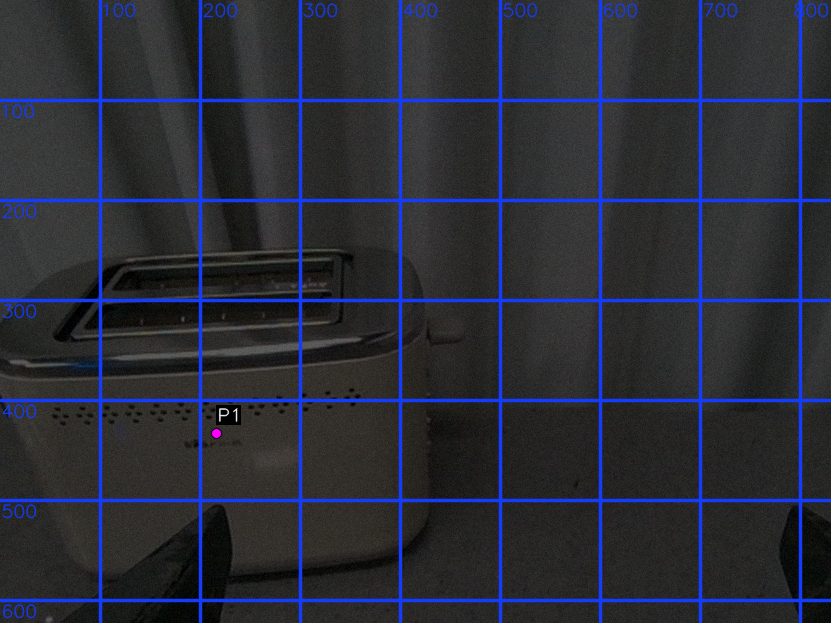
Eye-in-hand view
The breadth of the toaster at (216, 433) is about two hundred thirty-six millimetres.
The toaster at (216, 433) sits three hundred seventy-seven millimetres from the camera.
